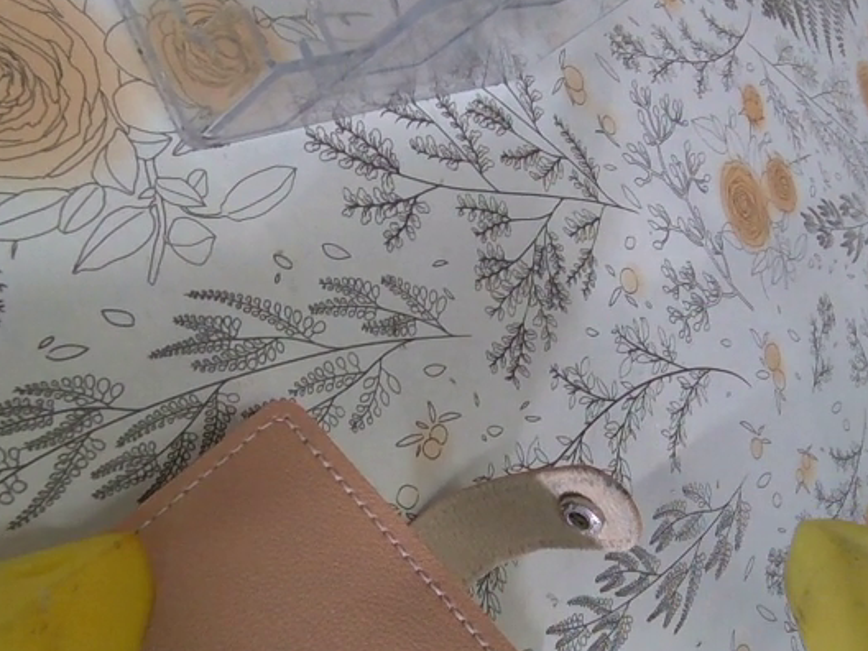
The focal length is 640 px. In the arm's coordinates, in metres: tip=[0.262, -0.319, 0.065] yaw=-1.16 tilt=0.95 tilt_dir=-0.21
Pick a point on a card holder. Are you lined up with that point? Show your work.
Card holder: pixel (301, 587)
Going straight down, the gripper lands at: (390, 551)
Gap right in the picture: about -0.014 m
Gap up in the picture: about -0.006 m
Picture right, in the arm's axes = (cos(yaw), sin(yaw)) = (cos(-1.16), sin(-1.16)) = (0.399, -0.917)
Picture up, in the arm's axes = (-sin(yaw), cos(yaw)) = (0.917, 0.399)
Move = gap right * picture right + gap up * picture up = -0.014 * (0.399, -0.917) + (-0.006) * (0.917, 0.399) = (-0.011, 0.010) m
Goal = tip + move = (0.262, -0.319) + (-0.011, 0.010) = (0.251, -0.309) m
Distance to move = sqrt((-0.011)^2 + 0.010^2) = 0.015 m
Lined up (within 0.02 m)? 0.015 < 0.02, so yes
